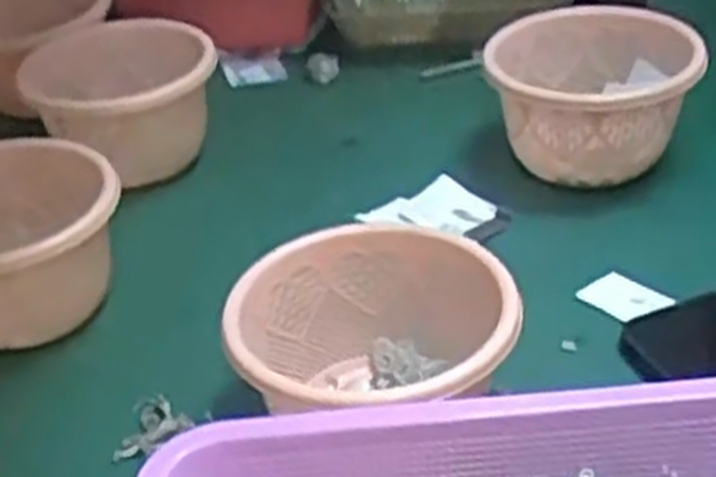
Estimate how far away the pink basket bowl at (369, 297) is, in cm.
57.4
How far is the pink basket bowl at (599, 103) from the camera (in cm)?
77.6
